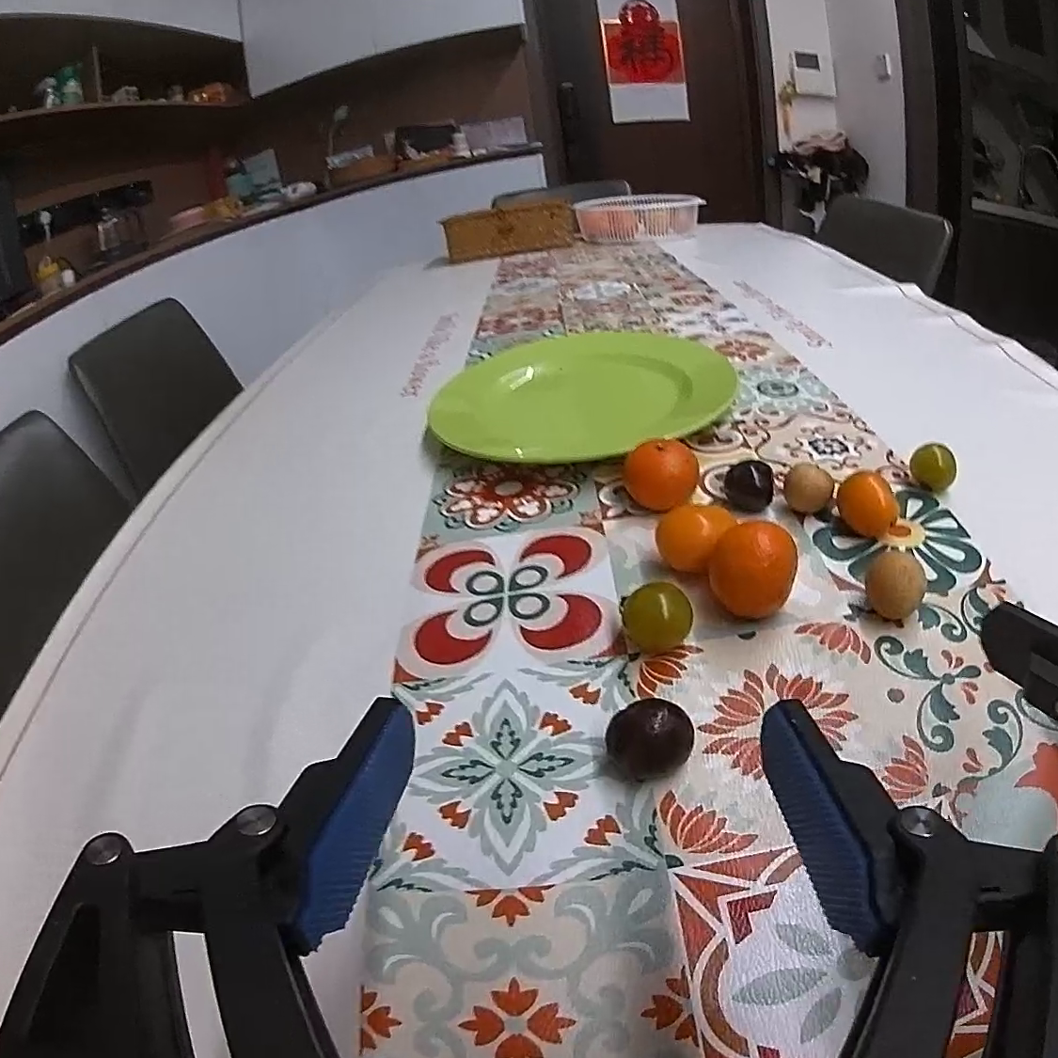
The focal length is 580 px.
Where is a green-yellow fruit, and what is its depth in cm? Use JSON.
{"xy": [656, 615], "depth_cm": 21.7}
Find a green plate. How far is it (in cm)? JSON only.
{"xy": [498, 406], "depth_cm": 41.7}
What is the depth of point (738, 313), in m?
0.57
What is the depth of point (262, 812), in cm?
7.0
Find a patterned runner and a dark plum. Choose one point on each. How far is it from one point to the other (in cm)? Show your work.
Patterned runner: at (527, 903), depth: about 15.4 cm
Dark plum: at (649, 737), depth: about 17.7 cm
Offset across the image: about 6.2 cm
Depth offset = 17.7 - 15.4 = 2.3 cm
Straight-line distance = sqrt(offset across the image^2 + depth offset^2) = sqrt(6.2^2 + 2.3^2) = 6.6 cm
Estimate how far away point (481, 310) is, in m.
0.69
